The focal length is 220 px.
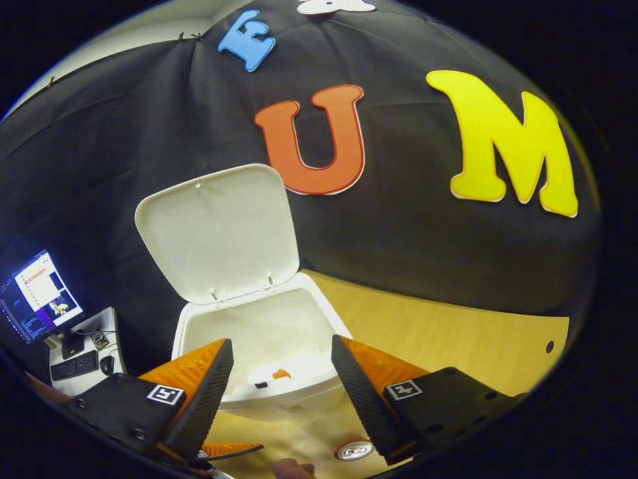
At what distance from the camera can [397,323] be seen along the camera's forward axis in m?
0.49

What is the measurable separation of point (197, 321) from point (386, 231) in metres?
0.44

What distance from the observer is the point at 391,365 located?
0.316 feet

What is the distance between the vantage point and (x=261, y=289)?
29.7 centimetres

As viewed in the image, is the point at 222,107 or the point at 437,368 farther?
the point at 222,107

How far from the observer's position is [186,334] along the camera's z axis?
22.4 centimetres

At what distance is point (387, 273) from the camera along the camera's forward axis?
21.84 inches

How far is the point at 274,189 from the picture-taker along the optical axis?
26.1 centimetres

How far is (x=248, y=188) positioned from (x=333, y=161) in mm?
303

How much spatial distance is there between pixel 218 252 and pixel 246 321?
0.458ft

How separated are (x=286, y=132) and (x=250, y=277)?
444 millimetres

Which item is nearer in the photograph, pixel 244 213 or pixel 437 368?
pixel 244 213

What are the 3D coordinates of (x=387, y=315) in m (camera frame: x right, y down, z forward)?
(0.194, 0.226, 0.528)

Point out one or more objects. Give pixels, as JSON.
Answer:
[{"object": "monitor", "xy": [37, 296]}]

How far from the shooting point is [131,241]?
601 mm

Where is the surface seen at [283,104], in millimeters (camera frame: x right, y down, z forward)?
(-74, -411, 461)

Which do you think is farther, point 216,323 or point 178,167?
point 178,167

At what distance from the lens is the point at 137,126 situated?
410 mm
